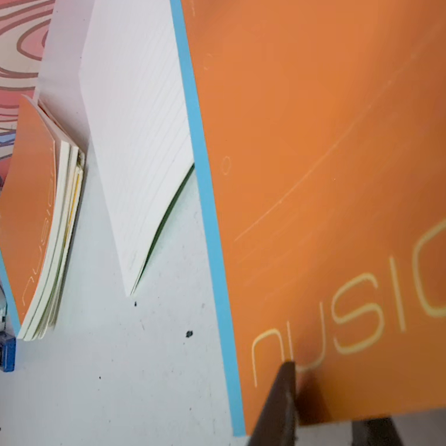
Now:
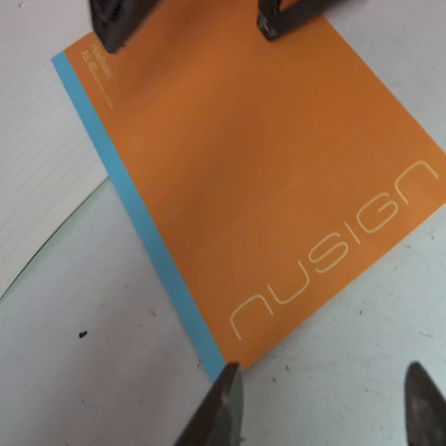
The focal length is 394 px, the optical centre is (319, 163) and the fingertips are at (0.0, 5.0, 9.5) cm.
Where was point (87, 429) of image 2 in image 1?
[193, 443]
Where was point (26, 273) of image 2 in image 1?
[157, 246]
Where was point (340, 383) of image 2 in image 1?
out of view
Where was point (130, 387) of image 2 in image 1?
[222, 420]
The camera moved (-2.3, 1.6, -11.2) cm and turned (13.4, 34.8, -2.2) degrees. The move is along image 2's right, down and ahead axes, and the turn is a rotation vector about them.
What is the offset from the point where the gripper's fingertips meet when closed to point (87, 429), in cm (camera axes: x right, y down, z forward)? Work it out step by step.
Match in image 1: (193, 443)
Lens distortion: small
With the camera's turn undone = (193, 443) rotated by (-13.4, -34.8, 2.2) degrees = (-384, 914)
Parallax in y = 914 - 429 = 485 px
Pixels from centre = 914 - 163 = 751 px
Depth = (focal length · move down - pixels from centre · move ahead) / parallax = (394 · 1.6 - 751 · (-11.2)) / 485 = (630.4 - (-8411.2)) / 485 = 9041.6 / 485 = 18.6 cm
Right of the camera ≈ -11.0 cm
Down from the camera ≈ 11.8 cm
From the fingertips = (right, down, depth) - fingertips = (-11.0, 11.8, 18.6) - (0.0, 5.0, 9.5) = (-11.0, 6.8, 9.1) cm
Between the fingers? no
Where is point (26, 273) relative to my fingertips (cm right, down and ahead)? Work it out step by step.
Match in image 1: (157, 246)
Lens distortion: small
With the camera's turn undone = (157, 246) rotated by (-13.4, -34.8, 2.2) degrees = (-367, 444)
Parallax in x = -367 - 26 = -393 px
Pixels from centre = -367 - 319 = -686 px
Depth = (focal length · move right - pixels from centre · move ahead) / parallax = (394 · (-2.3) - (-686) · (-11.2)) / (-393) = (-906.2 - 7683.2) / (-393) = -8589.4 / (-393) = 21.9 cm
Right of the camera ≈ -16.4 cm
Down from the camera ≈ 5.7 cm
From the fingertips = (right, down, depth) - fingertips = (-16.4, 5.7, 21.9) - (0.0, 5.0, 9.5) = (-16.4, 0.7, 12.4) cm
Between the fingers? no
